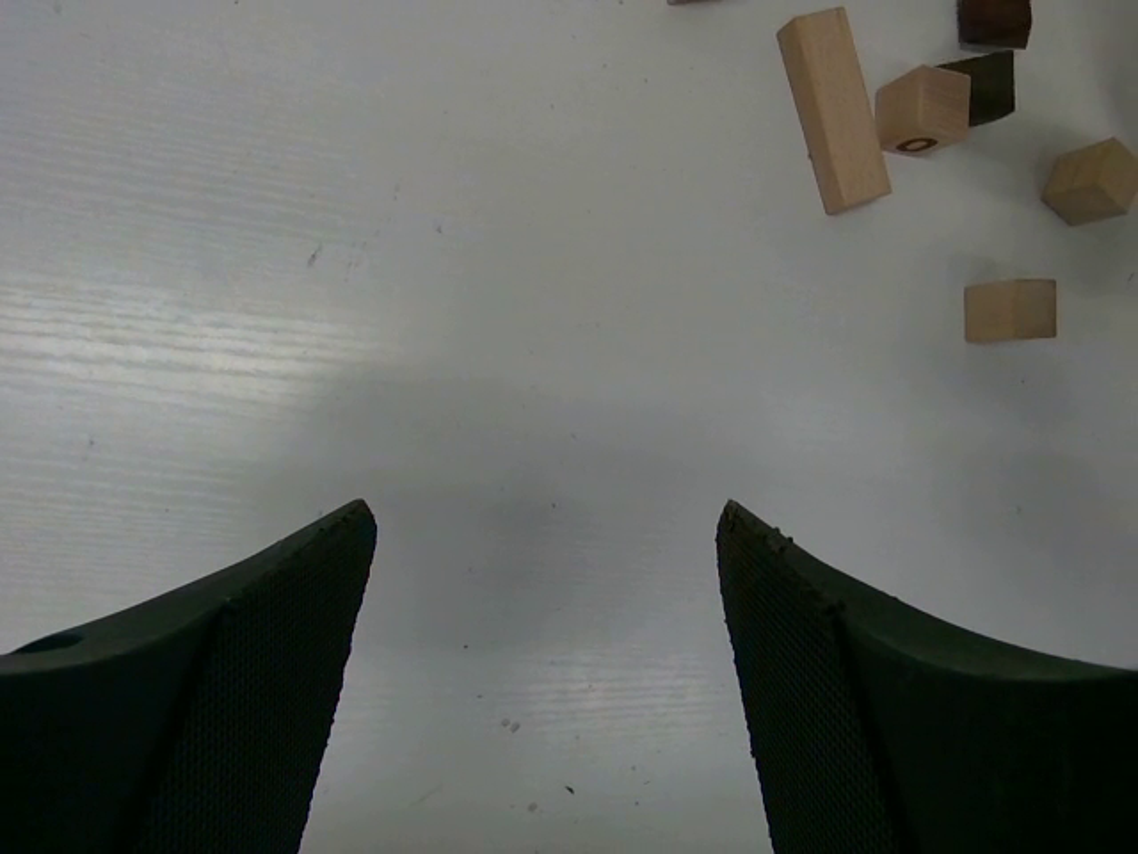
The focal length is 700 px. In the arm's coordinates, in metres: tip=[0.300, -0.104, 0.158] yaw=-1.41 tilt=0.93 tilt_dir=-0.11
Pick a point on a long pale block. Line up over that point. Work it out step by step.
Long pale block: at (820, 54)
Where the gripper would land: (433, 470)
Offset right in the image: about 0.171 m
Offset up in the image: about 0.192 m
Image right, in the arm's axes = (cos(yaw), sin(yaw)) = (cos(-1.41), sin(-1.41)) = (0.160, -0.987)
Image up, in the arm's axes = (-sin(yaw), cos(yaw)) = (0.987, 0.160)
Move = offset right * image right + offset up * image up = 0.171 * (0.160, -0.987) + 0.192 * (0.987, 0.160) = (0.217, -0.138) m
Target = tip + move = (0.300, -0.104) + (0.217, -0.138) = (0.517, -0.242) m
Distance to move = sqrt(0.217^2 + (-0.138)^2) = 0.257 m
Lined up before the move (within 0.02 m)? 0.257 >= 0.02, so no
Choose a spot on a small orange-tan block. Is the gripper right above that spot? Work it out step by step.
Small orange-tan block: at (1092, 185)
Where the gripper would land: (433, 470)
Offset right in the image: about 0.335 m
Offset up in the image: about 0.148 m
Image right, in the arm's axes = (cos(yaw), sin(yaw)) = (cos(-1.41), sin(-1.41)) = (0.160, -0.987)
Image up, in the arm's axes = (-sin(yaw), cos(yaw)) = (0.987, 0.160)
Move = offset right * image right + offset up * image up = 0.335 * (0.160, -0.987) + 0.148 * (0.987, 0.160) = (0.200, -0.307) m
Target = tip + move = (0.300, -0.104) + (0.200, -0.307) = (0.500, -0.411) m
Distance to move = sqrt(0.200^2 + (-0.307)^2) = 0.366 m
Lined up (within 0.02 m)? 0.366 >= 0.02, so no
